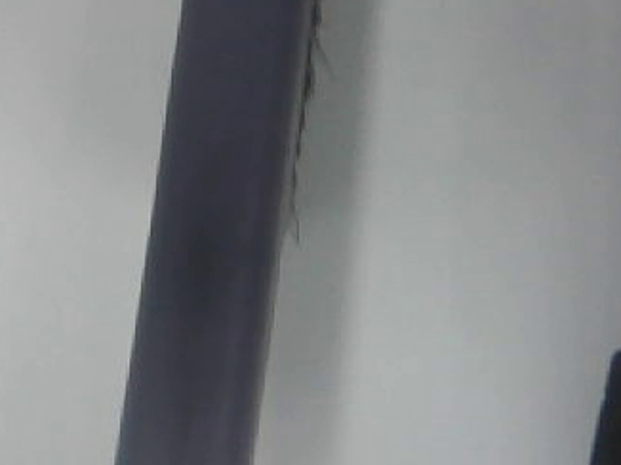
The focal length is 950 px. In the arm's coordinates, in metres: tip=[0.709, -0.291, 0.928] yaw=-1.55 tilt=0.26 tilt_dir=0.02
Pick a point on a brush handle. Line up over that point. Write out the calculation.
Brush handle: pixel (221, 242)
Spot straight below the gripper: (241, 279)
Error right in the image: about -0.004 m
Error up in the image: about 0.007 m
Image right, in the arm's axes = (cos(yaw), sin(yaw)) = (cos(-1.55), sin(-1.55)) = (0.021, -1.000)
Image up, in the arm's axes = (-sin(yaw), cos(yaw)) = (1.000, 0.021)
Move = error right * image right + error up * image up = -0.004 * (0.021, -1.000) + 0.007 * (1.000, 0.021) = (0.007, 0.004) m
Target = tip + move = (0.709, -0.291) + (0.007, 0.004) = (0.716, -0.287) m
Length of the move = sqrt(0.007^2 + 0.004^2) = 0.008 m
Already lined up (within 0.02 m)? 0.008 < 0.02, so yes
